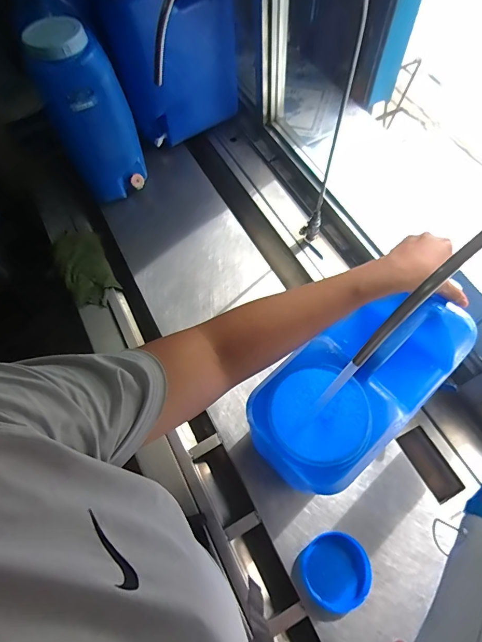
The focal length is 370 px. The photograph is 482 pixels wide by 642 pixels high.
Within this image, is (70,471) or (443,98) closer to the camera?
(70,471)

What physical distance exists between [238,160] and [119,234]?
0.44 m

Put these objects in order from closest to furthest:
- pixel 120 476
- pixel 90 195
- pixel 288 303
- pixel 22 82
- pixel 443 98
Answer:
pixel 120 476 → pixel 288 303 → pixel 22 82 → pixel 90 195 → pixel 443 98

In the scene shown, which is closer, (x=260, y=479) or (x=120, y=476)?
(x=120, y=476)

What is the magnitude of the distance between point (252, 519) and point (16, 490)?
630mm

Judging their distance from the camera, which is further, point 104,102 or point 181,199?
point 181,199

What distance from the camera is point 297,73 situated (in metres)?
1.25

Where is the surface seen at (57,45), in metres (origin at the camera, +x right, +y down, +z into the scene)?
(-0.350, -0.524, 0.715)

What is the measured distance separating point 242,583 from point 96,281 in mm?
745

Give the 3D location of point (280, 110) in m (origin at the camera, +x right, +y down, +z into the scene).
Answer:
(0.117, -0.622, 1.093)

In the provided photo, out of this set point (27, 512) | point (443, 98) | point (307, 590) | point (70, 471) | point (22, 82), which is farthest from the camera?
point (443, 98)

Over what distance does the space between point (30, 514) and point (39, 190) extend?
1.11m

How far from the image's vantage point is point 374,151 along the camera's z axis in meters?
1.39

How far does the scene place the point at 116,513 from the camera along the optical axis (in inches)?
9.50

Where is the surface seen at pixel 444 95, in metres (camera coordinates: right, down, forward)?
(1.003, -1.108, 1.807)

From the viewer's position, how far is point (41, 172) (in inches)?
41.75

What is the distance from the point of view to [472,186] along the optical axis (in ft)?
5.47

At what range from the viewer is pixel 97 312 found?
3.064ft

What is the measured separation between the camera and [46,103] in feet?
3.22

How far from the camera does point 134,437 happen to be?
28.5 cm

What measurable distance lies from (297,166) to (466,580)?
1.06 meters

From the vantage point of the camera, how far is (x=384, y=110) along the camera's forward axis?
4.923ft

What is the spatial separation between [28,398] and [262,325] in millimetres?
219
